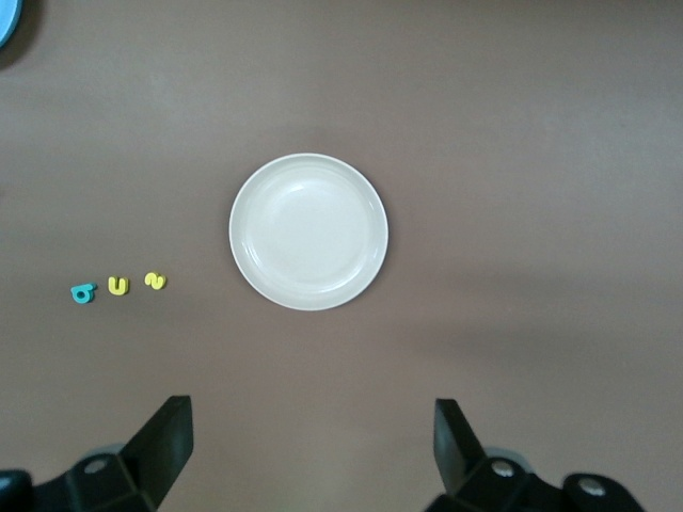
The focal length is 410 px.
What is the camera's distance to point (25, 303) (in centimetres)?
57.8

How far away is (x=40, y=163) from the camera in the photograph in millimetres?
538

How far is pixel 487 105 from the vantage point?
502 millimetres

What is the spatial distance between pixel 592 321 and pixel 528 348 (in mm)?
91

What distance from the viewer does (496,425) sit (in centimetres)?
58.5

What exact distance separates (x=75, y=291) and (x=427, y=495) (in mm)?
585

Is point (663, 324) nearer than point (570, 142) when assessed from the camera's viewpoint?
No

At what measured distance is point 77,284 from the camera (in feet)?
1.868

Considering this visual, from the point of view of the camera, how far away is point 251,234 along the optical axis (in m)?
0.536

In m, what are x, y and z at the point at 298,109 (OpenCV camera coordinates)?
(-0.057, -0.184, 0.511)

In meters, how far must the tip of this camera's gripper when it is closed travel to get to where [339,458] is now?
0.502

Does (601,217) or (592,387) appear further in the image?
(592,387)

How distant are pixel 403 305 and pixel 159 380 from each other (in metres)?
0.367

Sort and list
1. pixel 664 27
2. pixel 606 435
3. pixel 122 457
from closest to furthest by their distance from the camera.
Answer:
pixel 122 457
pixel 664 27
pixel 606 435

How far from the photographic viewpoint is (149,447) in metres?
0.116

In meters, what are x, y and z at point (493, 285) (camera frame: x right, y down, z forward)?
(0.198, 0.036, 0.546)

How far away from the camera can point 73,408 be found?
0.608 meters

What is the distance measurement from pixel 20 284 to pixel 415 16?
63.3cm

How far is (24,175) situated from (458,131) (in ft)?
1.864

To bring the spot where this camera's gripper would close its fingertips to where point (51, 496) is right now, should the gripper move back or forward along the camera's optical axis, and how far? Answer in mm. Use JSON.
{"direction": "back", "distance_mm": 63}

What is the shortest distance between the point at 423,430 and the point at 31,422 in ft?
1.915

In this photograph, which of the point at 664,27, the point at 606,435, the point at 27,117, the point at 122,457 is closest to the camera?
the point at 122,457

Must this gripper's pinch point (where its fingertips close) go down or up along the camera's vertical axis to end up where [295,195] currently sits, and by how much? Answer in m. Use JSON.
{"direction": "up", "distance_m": 0.139}

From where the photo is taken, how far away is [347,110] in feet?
1.671

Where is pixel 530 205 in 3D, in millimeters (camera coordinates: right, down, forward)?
(238, -67, 524)

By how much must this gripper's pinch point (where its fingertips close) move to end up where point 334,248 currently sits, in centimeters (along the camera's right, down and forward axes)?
(-0.2, -7.3, 37.6)

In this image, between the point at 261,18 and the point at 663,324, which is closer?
the point at 261,18
